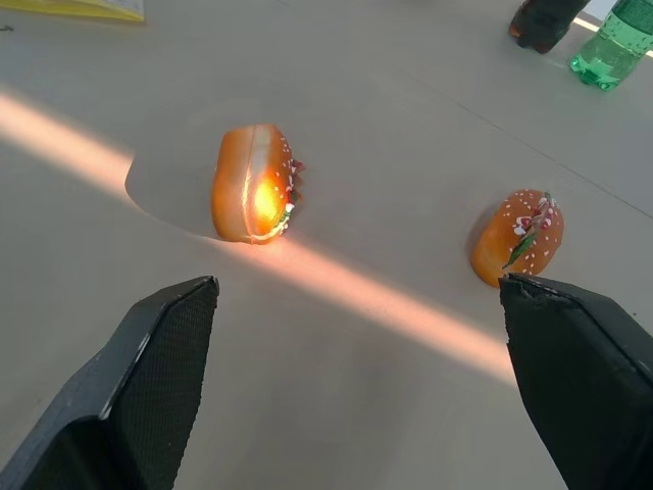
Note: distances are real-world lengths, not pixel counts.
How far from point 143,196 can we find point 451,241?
0.625 ft

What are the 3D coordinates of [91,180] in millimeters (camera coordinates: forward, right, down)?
(219, -125, -36)

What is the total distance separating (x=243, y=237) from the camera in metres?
0.207

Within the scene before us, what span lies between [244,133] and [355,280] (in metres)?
0.100

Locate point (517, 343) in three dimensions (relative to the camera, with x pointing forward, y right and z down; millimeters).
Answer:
(90, 45, 22)

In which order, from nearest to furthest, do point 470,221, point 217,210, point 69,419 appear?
point 69,419, point 217,210, point 470,221

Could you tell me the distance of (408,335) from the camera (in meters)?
0.215

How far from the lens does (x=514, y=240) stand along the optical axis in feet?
0.772

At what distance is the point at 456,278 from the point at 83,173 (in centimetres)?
22.4

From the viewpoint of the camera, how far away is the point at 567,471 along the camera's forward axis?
0.072 meters

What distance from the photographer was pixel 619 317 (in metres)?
0.068

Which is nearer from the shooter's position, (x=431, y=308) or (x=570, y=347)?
(x=570, y=347)

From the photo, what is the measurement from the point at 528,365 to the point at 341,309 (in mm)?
133

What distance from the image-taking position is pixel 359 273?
0.756ft

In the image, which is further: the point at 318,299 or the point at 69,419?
the point at 318,299

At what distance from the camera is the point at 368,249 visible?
0.791 ft

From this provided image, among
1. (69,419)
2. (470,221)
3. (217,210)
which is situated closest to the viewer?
(69,419)

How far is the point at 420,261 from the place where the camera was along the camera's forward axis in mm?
247

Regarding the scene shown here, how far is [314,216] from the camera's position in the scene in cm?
24.4

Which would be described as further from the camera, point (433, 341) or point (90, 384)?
point (433, 341)

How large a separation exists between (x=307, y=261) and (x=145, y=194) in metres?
0.100

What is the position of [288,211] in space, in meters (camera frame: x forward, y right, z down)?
(0.218, -0.017, -0.018)
